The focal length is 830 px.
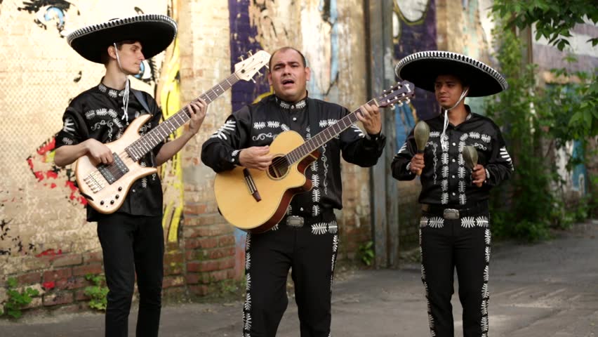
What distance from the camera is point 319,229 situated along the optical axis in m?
4.73

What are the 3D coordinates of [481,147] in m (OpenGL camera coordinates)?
(1.15, 0.13, -5.25)

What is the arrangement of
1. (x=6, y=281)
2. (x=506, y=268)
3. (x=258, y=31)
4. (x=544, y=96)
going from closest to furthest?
(x=6, y=281), (x=258, y=31), (x=506, y=268), (x=544, y=96)

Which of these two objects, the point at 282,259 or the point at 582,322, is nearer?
the point at 282,259

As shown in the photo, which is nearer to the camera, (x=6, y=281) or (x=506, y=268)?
(x=6, y=281)

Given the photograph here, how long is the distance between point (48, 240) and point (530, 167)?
778 centimetres

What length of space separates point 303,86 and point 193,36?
298 cm

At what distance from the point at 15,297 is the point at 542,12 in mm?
5074

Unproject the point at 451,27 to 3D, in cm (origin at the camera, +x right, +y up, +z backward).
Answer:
(216, 199, -1174)

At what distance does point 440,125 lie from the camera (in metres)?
5.32

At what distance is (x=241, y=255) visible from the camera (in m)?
8.12

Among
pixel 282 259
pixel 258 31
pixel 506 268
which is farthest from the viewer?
pixel 506 268

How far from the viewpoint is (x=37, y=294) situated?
678 cm

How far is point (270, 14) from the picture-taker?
8.41m

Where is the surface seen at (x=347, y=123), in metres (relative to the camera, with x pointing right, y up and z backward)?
(0.27, 0.25, -4.73)

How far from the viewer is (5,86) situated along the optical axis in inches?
260

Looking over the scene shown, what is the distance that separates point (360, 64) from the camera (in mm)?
9922

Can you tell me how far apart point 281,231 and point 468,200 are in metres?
1.25

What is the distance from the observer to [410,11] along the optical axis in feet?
35.8

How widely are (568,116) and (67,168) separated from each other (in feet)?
23.6

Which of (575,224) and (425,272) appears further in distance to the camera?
(575,224)

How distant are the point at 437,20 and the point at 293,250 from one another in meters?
7.59

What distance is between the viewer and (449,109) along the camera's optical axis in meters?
5.31
